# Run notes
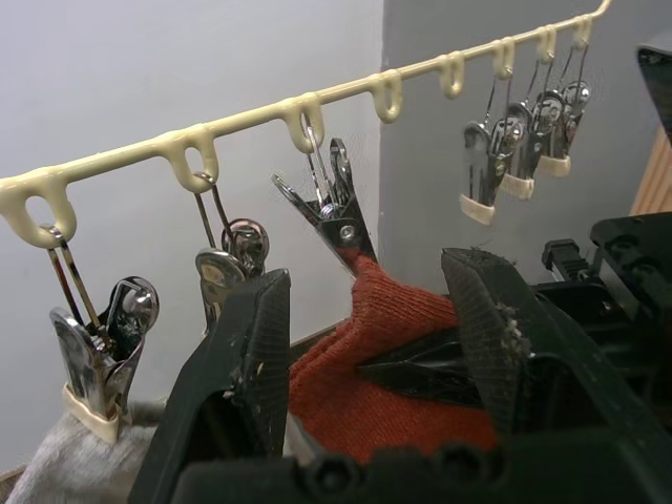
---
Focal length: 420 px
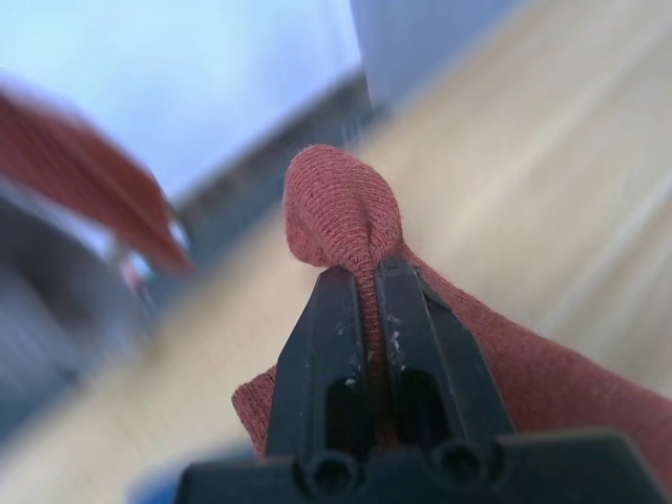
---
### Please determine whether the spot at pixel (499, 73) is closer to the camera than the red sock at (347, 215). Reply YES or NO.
NO

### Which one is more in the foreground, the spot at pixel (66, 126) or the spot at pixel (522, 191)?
The spot at pixel (66, 126)

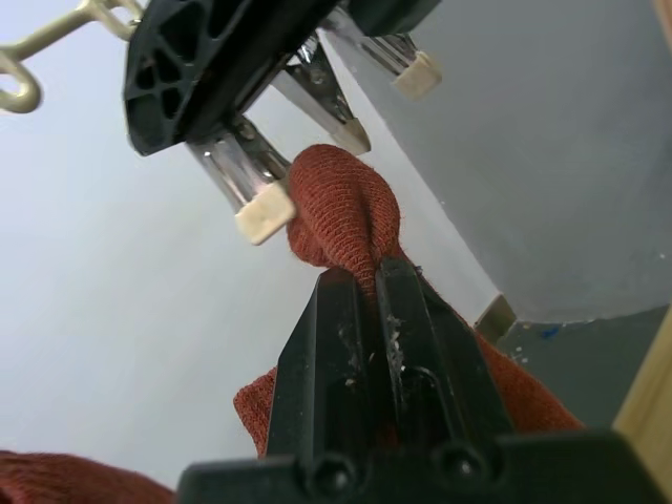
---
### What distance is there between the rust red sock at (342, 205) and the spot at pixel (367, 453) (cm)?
Approx. 5.8 cm

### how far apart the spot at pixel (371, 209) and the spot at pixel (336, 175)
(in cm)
Approx. 1.2 cm

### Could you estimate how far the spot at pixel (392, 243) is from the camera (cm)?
Approx. 10.2 cm

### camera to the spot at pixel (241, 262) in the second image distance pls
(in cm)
Approx. 16.4 cm

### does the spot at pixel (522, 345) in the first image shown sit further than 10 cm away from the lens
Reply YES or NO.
NO

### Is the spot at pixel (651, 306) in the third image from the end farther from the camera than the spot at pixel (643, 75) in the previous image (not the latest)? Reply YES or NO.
NO

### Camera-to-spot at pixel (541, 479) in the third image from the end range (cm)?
Approx. 5.2 cm

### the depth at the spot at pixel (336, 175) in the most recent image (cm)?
Approx. 10.4 cm

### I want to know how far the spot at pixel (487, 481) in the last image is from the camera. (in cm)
Approx. 5.0 cm

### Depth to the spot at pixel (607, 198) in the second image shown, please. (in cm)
Approx. 14.6 cm

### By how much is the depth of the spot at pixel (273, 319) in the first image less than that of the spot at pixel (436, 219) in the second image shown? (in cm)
6.7 cm

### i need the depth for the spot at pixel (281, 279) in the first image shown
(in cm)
Approx. 10.1 cm

